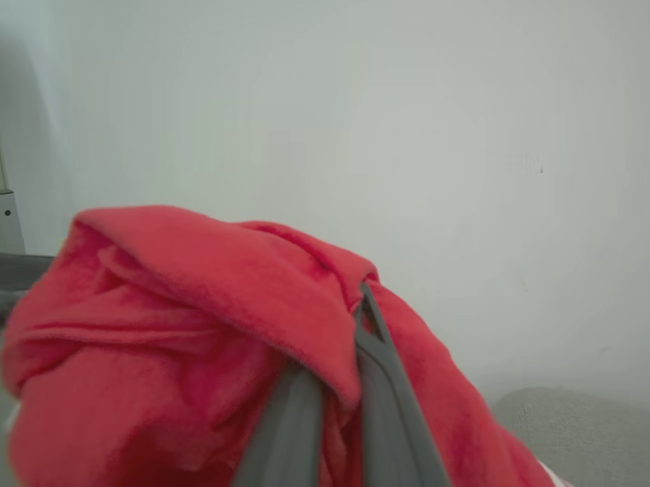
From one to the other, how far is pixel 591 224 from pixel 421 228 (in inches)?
9.58

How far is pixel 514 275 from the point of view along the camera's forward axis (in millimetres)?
502

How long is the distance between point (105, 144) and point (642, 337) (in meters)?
1.106

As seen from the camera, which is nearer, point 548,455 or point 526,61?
point 548,455

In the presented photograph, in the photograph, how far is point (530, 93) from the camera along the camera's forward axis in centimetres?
44.0

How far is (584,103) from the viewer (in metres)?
0.416

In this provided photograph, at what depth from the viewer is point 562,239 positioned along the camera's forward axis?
1.516 ft

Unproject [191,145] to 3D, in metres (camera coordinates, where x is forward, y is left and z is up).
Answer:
(0.694, 0.268, 0.195)

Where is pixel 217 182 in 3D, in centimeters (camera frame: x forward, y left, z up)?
(69.0, 21.6, 12.3)

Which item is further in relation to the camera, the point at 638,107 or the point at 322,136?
the point at 322,136

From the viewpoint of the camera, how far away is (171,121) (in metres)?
0.698

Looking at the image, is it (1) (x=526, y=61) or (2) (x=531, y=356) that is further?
(2) (x=531, y=356)

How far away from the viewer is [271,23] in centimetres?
56.2

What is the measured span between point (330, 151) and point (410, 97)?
15.3 cm

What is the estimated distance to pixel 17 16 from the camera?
749 mm

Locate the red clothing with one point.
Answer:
(187,304)

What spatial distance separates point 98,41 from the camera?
0.718 meters

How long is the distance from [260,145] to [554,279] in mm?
547
